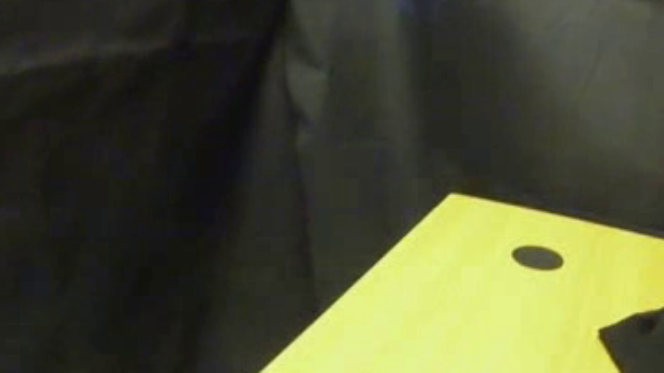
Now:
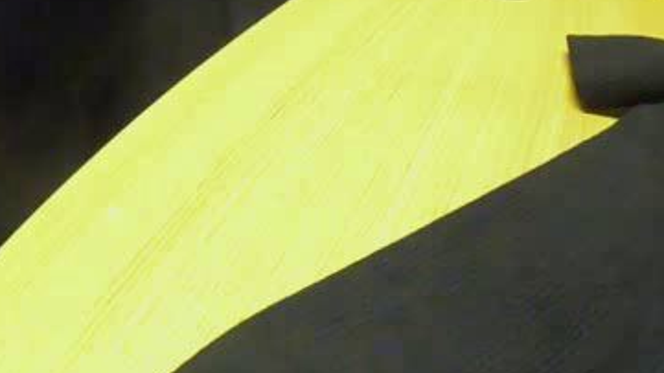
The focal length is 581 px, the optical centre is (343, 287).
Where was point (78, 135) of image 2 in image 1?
[162, 343]
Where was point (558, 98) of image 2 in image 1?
[590, 360]
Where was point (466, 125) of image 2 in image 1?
out of view
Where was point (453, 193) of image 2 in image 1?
out of view
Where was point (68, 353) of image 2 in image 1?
out of view
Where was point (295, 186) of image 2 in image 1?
out of view
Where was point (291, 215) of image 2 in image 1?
out of view
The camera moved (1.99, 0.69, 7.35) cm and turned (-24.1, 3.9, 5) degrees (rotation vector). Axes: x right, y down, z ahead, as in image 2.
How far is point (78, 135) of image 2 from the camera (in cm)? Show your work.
In image 1: (162, 343)
Lens distortion: too large to triangulate
Depth by eye: about 58.4 cm
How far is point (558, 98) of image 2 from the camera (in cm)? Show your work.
In image 1: (590, 360)
Lens distortion: too large to triangulate
Depth by eye: about 30.5 cm
